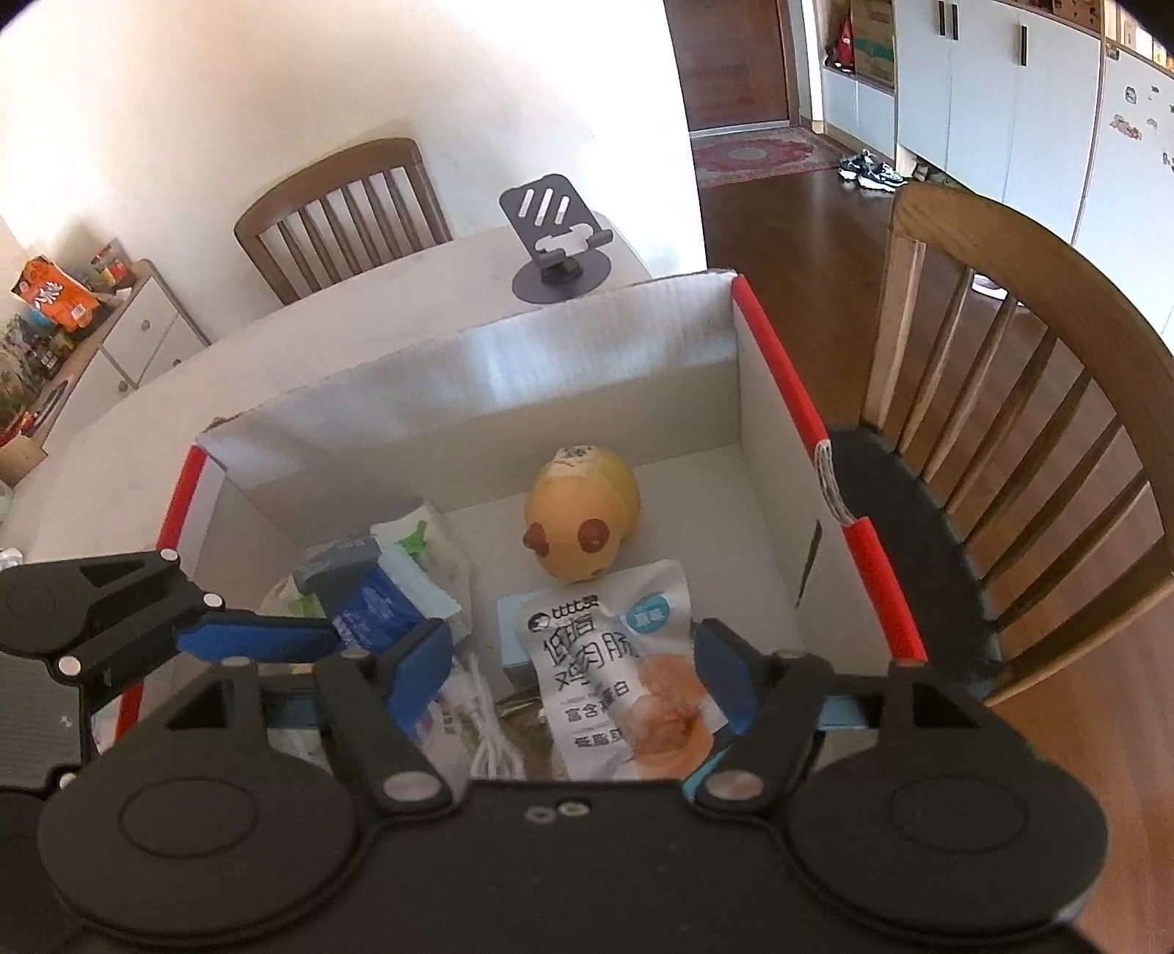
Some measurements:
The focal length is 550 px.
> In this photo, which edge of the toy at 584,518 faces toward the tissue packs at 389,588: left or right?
Left
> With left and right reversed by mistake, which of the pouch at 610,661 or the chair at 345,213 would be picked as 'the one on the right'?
The chair
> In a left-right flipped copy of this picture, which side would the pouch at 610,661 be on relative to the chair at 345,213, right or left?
Left
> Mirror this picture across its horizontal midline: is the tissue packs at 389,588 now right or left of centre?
Left
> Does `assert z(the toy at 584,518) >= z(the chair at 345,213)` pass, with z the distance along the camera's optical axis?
No
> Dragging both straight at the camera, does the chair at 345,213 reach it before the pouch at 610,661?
No
